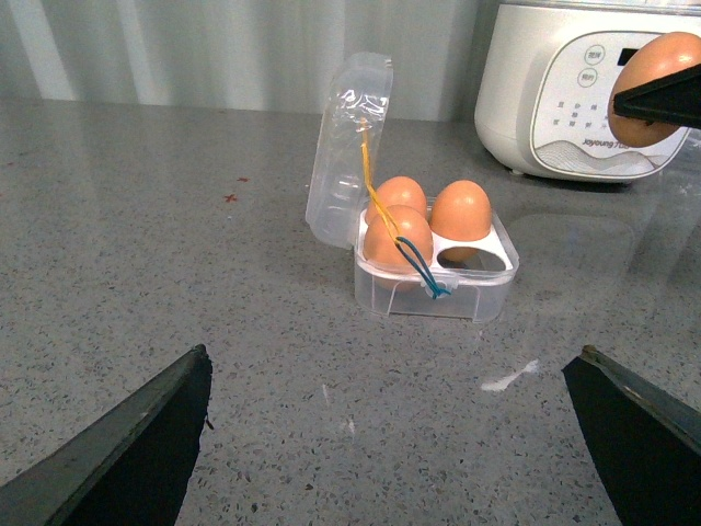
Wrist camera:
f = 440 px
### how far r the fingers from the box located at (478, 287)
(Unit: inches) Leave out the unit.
6.5

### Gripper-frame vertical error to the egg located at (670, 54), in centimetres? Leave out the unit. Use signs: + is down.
-5.5

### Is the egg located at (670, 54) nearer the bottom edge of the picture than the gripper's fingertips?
no

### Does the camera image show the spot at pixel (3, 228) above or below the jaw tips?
above

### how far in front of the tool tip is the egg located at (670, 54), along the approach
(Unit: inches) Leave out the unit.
6.1

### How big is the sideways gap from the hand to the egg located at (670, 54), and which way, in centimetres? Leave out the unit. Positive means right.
14.6

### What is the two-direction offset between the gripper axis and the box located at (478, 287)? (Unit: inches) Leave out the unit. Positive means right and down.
(2.6, 2.6)

